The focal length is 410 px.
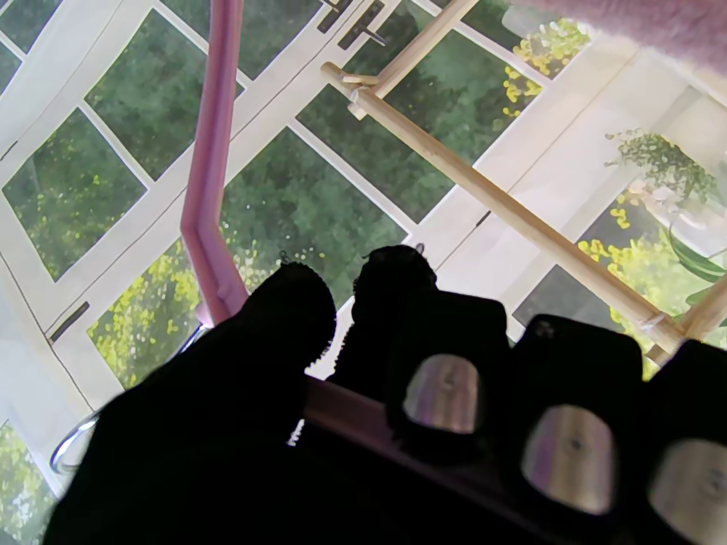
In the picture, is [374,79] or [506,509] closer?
[506,509]

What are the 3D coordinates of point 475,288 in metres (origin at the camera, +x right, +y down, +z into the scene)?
(0.125, 0.017, 0.451)

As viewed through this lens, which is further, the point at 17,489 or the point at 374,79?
the point at 17,489

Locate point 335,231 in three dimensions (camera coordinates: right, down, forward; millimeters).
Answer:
(-30, -48, 481)

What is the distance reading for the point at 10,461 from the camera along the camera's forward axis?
0.517 metres

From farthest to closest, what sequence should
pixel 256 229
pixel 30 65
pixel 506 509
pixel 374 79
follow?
1. pixel 30 65
2. pixel 256 229
3. pixel 374 79
4. pixel 506 509

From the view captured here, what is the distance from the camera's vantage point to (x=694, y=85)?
39.8cm

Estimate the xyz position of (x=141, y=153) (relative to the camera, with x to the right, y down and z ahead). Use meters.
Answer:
(-0.294, -0.159, 0.569)

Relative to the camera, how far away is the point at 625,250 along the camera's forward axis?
0.403m

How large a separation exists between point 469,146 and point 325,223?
187 mm

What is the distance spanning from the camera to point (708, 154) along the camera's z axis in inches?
15.22

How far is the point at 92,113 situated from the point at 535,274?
0.629 metres

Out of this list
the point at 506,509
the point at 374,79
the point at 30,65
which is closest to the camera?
the point at 506,509

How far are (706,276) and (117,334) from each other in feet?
2.157

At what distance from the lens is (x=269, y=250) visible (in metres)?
0.497

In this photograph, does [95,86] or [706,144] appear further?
[95,86]

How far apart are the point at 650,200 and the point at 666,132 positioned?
72mm

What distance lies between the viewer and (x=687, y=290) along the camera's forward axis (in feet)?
1.261

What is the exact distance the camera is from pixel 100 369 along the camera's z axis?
0.525m

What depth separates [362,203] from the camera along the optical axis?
0.480 metres

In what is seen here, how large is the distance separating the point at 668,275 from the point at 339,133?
0.387 meters

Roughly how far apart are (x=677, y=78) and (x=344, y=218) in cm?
37.9

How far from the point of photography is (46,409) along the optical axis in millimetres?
526
